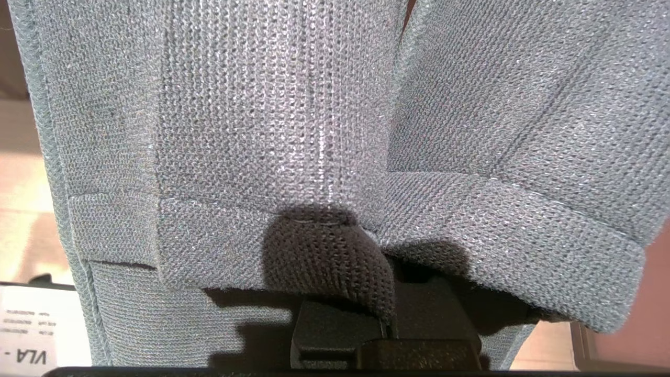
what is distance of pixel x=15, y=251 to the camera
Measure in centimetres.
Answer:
About 63.2 centimetres.
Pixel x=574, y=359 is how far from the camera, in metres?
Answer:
About 0.629 metres.
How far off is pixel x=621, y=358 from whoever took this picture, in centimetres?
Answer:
About 55.9 centimetres.
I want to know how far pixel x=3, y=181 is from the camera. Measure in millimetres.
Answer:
About 679 millimetres.
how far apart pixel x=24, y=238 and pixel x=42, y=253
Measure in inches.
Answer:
About 1.9 inches.
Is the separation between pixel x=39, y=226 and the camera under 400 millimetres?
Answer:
No.
